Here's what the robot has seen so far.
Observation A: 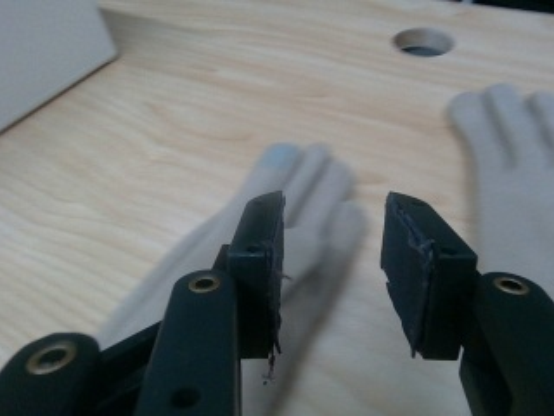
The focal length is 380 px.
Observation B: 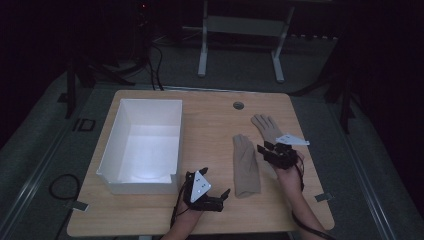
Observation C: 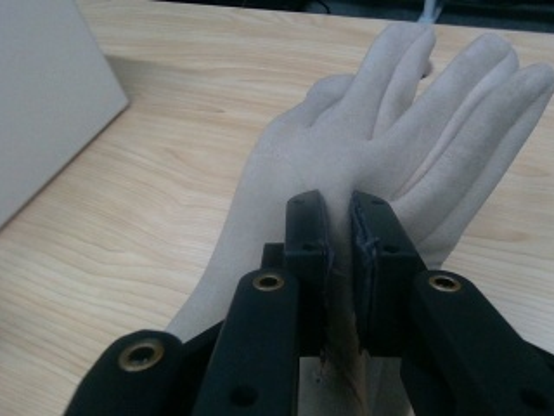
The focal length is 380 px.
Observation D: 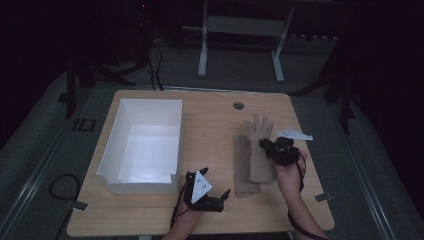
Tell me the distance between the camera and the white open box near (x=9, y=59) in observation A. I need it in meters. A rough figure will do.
around 0.27 m
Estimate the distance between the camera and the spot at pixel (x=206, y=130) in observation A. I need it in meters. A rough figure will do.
around 0.26 m
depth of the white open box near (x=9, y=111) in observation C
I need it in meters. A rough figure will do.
around 0.27 m
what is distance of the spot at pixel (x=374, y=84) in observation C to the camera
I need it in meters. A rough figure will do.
around 0.14 m
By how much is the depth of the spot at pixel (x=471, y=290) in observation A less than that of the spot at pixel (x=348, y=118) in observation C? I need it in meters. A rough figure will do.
0.06 m
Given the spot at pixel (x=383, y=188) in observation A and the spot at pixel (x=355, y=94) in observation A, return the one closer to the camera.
the spot at pixel (x=383, y=188) in observation A
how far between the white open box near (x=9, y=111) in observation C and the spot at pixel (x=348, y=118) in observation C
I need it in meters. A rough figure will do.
around 0.26 m
